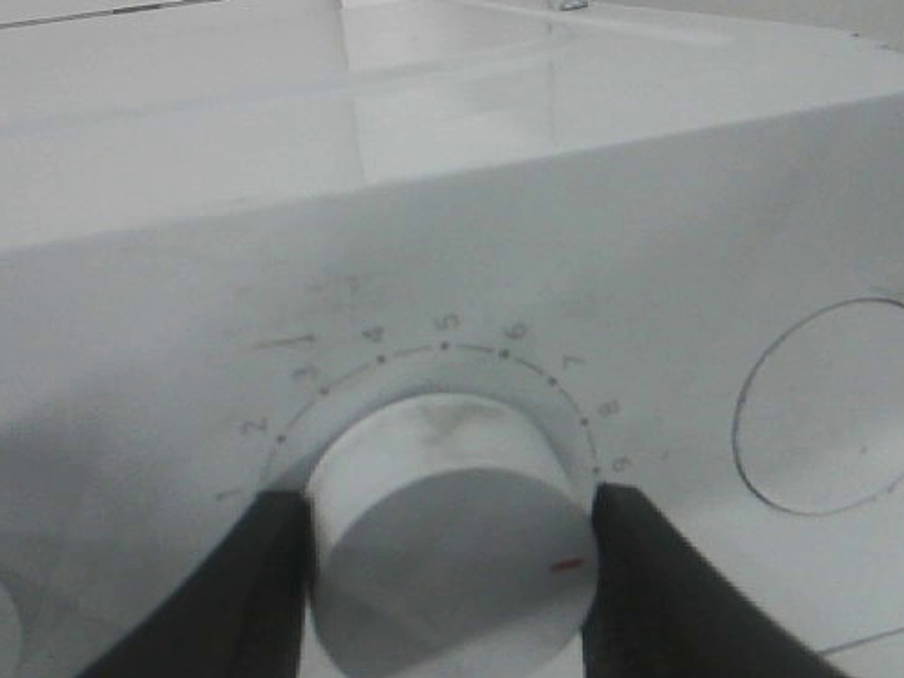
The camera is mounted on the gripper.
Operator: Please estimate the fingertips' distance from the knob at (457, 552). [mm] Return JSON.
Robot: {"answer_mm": 14}
